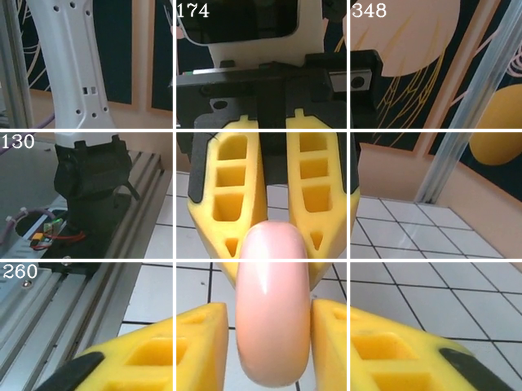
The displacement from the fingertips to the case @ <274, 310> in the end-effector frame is 0.1 inches to the right, 0.5 inches up and 0.3 inches back.
